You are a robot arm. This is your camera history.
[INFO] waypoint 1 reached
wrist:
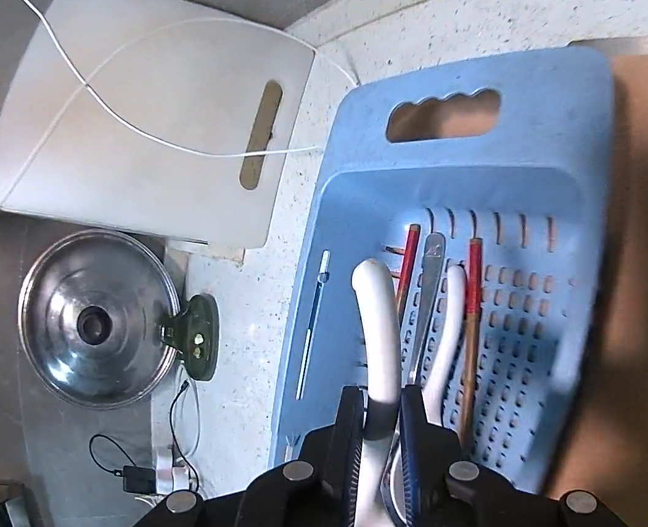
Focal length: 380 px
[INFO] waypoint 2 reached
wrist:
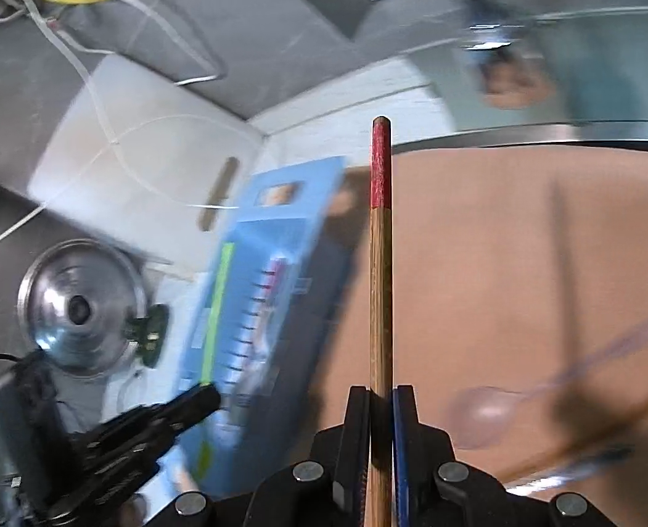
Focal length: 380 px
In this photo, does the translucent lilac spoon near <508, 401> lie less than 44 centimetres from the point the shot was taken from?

Yep.

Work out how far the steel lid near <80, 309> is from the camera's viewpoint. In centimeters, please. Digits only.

67.9

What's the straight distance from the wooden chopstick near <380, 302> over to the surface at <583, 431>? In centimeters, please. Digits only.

13.7

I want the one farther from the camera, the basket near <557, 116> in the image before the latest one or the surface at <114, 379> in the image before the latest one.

surface at <114, 379> in the image before the latest one

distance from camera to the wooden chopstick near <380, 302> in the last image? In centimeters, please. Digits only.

12.7

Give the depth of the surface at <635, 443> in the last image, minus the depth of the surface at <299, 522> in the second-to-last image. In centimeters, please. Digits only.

6.1

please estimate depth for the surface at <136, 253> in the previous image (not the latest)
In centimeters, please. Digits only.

59.1

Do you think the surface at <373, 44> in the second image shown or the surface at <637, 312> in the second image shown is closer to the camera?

surface at <637, 312> in the second image shown

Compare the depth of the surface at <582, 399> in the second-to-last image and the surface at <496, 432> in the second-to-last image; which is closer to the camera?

surface at <582, 399> in the second-to-last image

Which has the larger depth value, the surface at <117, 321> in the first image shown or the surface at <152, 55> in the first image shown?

surface at <117, 321> in the first image shown

